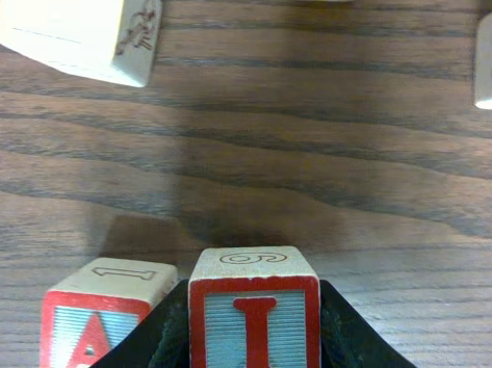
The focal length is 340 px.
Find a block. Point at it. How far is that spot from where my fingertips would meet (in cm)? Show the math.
Where the fingertips would meet: at (246, 301), depth ~ 9.5 cm
Block: at (253, 295), depth ~ 7.6 cm
Forward = object depth - fingertip depth = 7.6 - 9.5 = -1.9 cm
Right of the fingertips ~ 0.2 cm
Down from the fingertips ~ -0.8 cm
Distance = sqrt(forward**2 + right**2 + down**2) = sqrt((-1.9)**2 + 0.2**2 + (-0.8)**2) = 2.1 cm
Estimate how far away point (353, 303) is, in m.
0.117
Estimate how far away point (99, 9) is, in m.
0.082
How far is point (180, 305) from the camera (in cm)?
8.0
